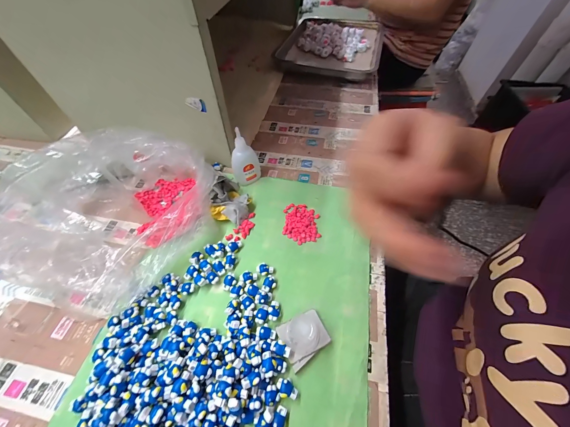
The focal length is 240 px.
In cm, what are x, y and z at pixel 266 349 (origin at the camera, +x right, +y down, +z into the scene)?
(-1.9, 14.3, 25.2)

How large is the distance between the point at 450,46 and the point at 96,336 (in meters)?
1.685

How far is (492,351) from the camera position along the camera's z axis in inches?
6.45

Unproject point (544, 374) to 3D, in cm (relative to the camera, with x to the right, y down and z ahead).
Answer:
(15.1, 9.4, 14.0)

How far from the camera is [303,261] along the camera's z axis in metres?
0.320

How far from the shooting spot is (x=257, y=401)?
224 millimetres

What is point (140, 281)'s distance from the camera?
0.935 feet

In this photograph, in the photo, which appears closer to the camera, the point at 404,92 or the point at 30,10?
the point at 30,10

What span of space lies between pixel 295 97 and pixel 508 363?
0.544 meters

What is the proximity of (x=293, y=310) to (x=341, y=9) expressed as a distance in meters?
0.743

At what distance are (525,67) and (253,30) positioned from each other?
1.036m

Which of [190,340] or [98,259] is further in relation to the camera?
[98,259]

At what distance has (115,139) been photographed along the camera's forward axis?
1.198 feet

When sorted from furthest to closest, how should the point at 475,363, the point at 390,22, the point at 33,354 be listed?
the point at 390,22 → the point at 33,354 → the point at 475,363

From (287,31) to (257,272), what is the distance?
680mm

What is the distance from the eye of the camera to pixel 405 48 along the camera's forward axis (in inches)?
27.37

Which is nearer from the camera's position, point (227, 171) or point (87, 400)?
point (87, 400)

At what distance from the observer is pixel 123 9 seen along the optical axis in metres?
0.319

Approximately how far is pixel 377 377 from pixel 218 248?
23.5 centimetres

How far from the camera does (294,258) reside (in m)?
0.325

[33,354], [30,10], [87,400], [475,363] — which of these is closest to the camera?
[475,363]

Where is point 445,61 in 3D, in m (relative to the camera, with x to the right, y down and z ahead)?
(0.835, -0.795, 1.247)

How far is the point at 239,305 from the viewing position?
286mm
